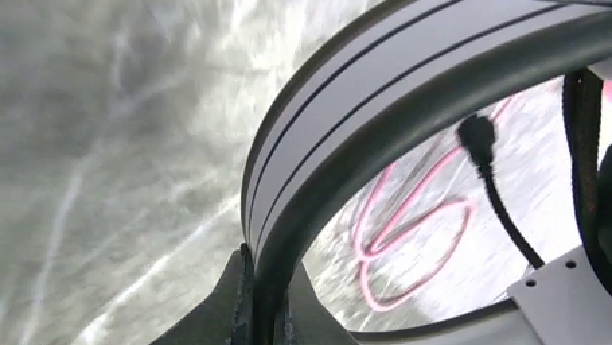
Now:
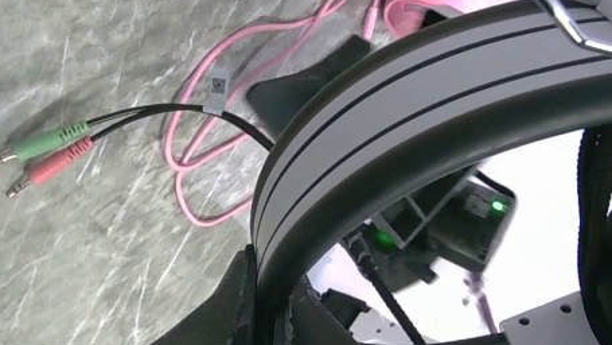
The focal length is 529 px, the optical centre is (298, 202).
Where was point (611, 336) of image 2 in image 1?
moved
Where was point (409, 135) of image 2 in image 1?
moved
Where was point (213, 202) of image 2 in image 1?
[395, 284]
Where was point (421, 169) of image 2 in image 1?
moved
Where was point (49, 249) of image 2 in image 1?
out of view
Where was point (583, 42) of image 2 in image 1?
moved
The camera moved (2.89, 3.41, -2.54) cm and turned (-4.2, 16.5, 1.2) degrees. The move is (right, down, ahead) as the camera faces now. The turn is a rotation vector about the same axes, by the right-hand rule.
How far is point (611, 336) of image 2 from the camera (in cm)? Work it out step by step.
In image 1: it moved, so can't triangulate
Estimated depth: about 18.5 cm
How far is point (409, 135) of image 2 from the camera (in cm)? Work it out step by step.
In image 1: it moved, so can't triangulate
Estimated depth: about 8.8 cm
